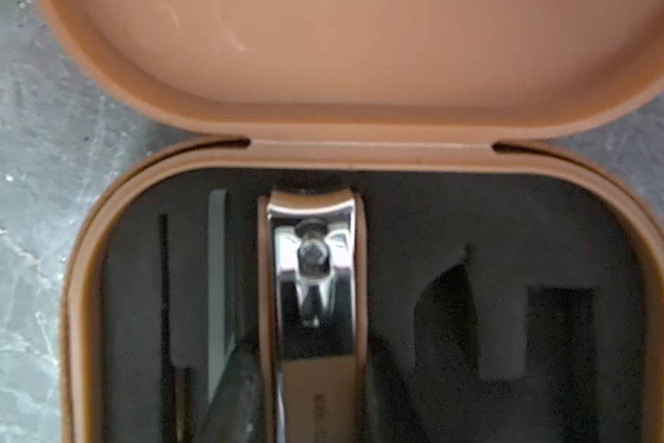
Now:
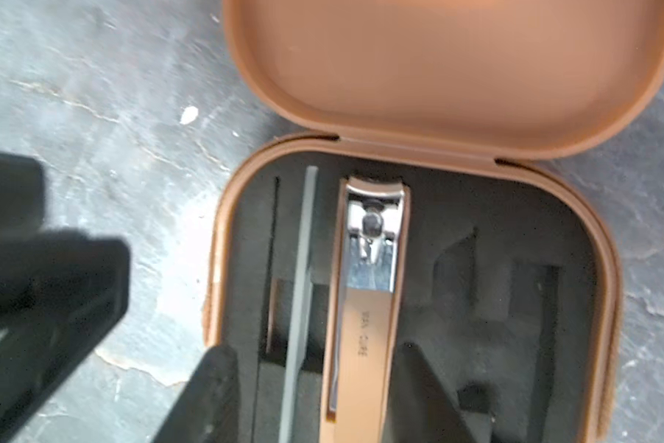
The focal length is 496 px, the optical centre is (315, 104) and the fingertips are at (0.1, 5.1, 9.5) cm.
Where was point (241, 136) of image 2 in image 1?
[18, 180]
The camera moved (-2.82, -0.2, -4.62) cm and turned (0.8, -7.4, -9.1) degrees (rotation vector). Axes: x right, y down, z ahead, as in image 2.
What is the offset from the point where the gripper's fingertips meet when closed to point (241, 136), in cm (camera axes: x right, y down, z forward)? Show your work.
Same point in image 1: (18, 180)
Lens distortion: small
Corrected for the turn = (18, 180) rotated by (-0.8, 7.4, 9.1) degrees = (91, 142)
Shift in x = 91 − 241 = -150 px
Pixels from centre = 91 − 315 = -224 px
Depth = (focal length × move right − pixels from centre × move ahead) / shift = (496 × (-2.82) − (-224) × (-4.62)) / (-150) = (-1398.72 − 1034.88) / (-150) = -2433.6 / (-150) = 16.2 cm
Right of the camera = (x − centre x) × depth / focal length = (241 − 315) × 16.2 / 496 = -2.4 cm
Down from the camera = (y − centre y) × depth / focal length = (136 − 104) × 16.2 / 496 = 1.0 cm
Offset = (right, down, depth) − fingertips = (-2.4, 1.0, 16.2) − (0.1, 5.1, 9.5) = (-2.5, -4.1, 6.7) cm
Would the fingertips close on that exact spot? no
